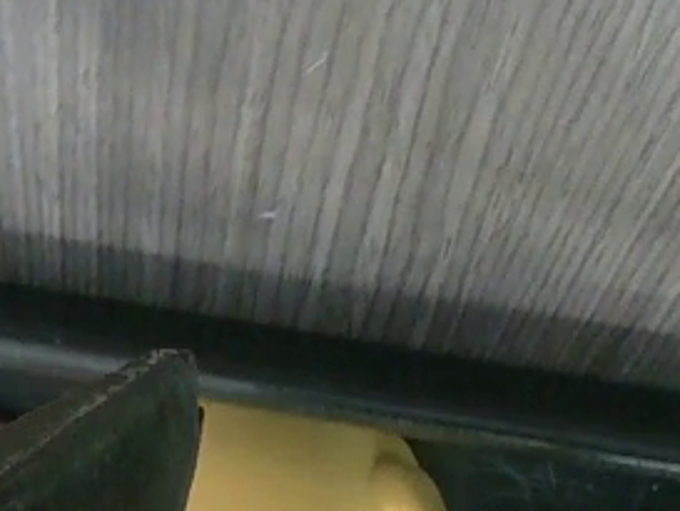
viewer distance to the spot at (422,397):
195 millimeters.
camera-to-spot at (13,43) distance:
174 millimeters.
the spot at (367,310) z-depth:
200 millimeters.
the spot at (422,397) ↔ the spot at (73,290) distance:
71 millimeters.
